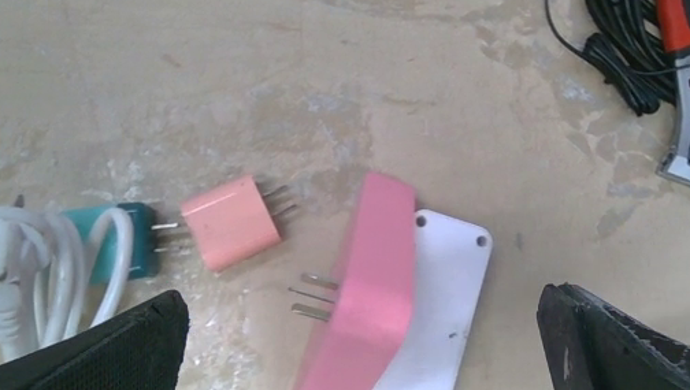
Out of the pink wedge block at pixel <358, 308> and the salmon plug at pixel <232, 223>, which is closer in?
the pink wedge block
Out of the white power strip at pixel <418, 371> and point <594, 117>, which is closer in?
the white power strip at pixel <418, 371>
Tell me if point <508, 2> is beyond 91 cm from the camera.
no
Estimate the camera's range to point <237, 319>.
~34.2 cm
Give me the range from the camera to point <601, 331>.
~11.2 cm
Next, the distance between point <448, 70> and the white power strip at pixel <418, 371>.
~18.7 cm
